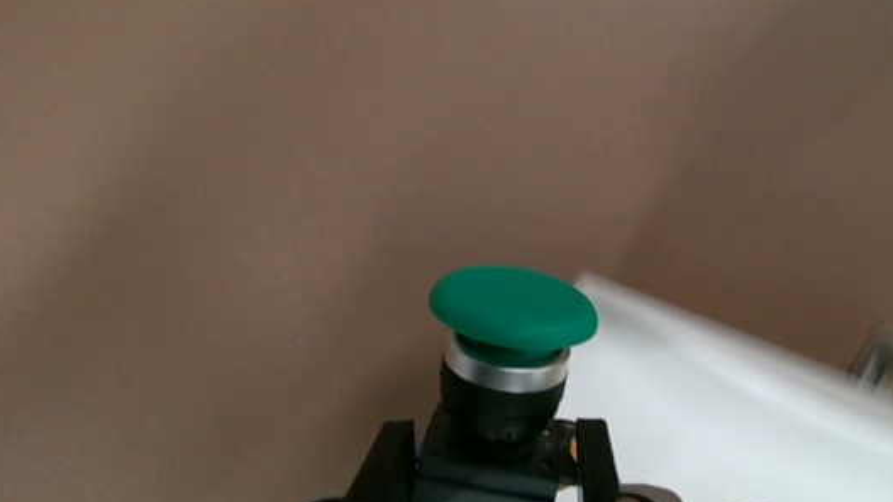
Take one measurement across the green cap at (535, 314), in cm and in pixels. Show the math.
Physical span ≈ 4.0 cm
Endpoints: (430, 291), (595, 328)
Span in pixels = √((595 - 430)² + (328 - 291)²) = 169 px
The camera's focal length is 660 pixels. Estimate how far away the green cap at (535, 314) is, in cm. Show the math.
Distance = focal length · physical span / span in pixels = 660 · 4.0 / 169 = 15.6 cm
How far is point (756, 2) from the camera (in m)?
0.304
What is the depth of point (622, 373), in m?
0.324
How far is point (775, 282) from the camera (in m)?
0.330
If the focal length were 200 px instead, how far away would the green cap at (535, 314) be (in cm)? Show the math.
Distance = focal length · physical span / span in pixels = 200 · 4.0 / 169 = 4.7 cm
